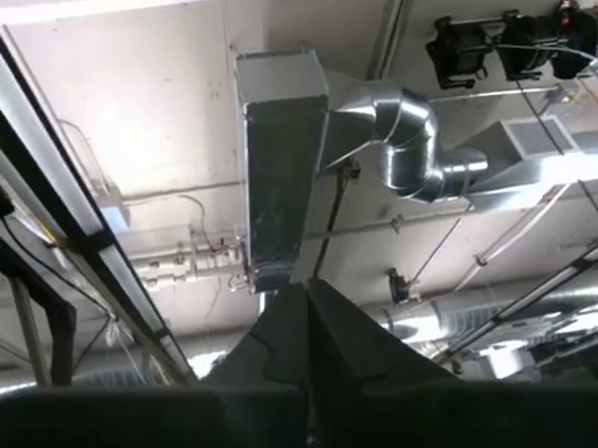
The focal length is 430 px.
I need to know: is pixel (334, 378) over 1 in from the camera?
yes
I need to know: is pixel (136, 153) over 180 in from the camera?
no
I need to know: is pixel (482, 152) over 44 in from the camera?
yes
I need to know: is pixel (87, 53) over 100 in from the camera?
no
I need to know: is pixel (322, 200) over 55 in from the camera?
yes
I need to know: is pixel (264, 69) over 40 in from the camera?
yes
